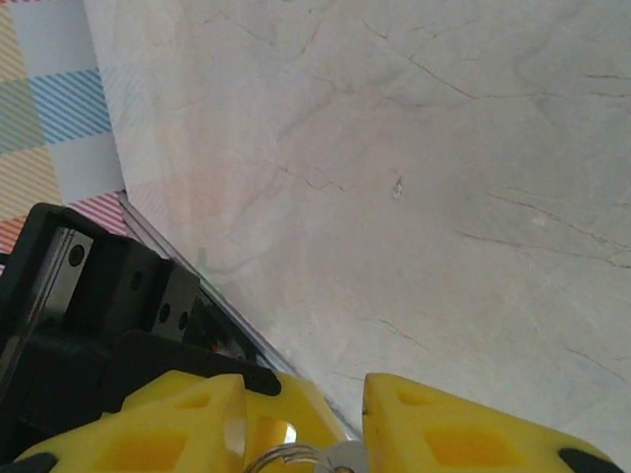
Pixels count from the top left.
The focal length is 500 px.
the point at <500, 140> range from camera - 157 millimeters
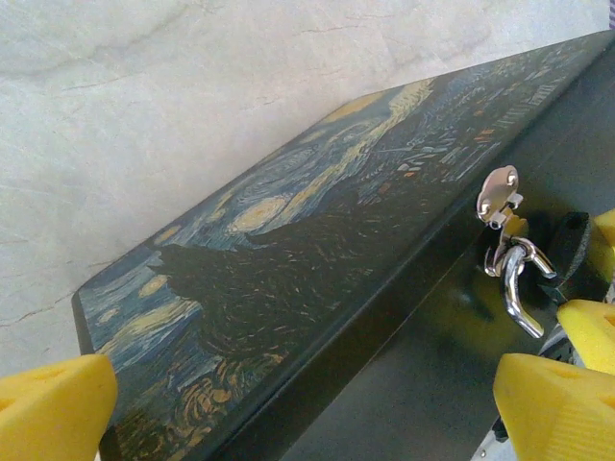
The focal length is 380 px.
the point at <454, 184> range from camera - 110 millimeters
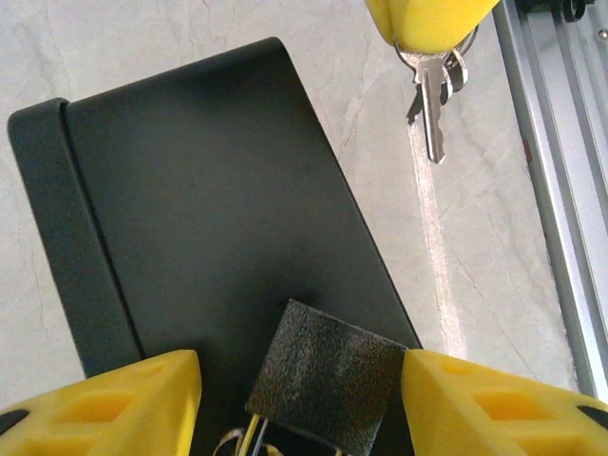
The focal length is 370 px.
the point at <500, 323> range from camera - 276 millimeters
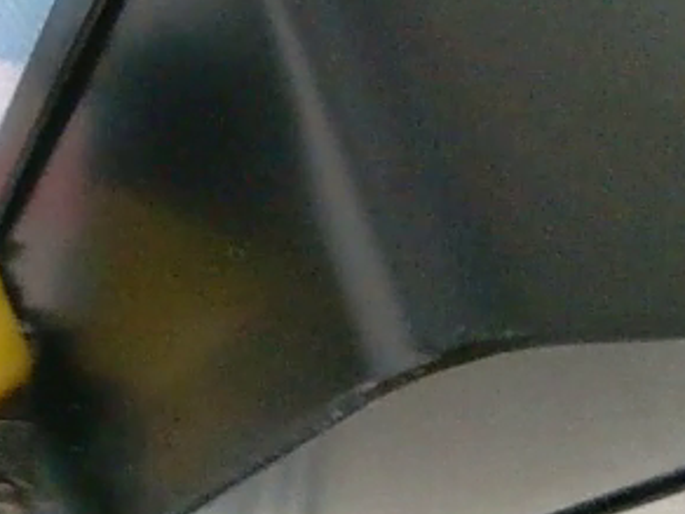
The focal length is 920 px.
the point at <545, 123> range from camera - 100 millimeters
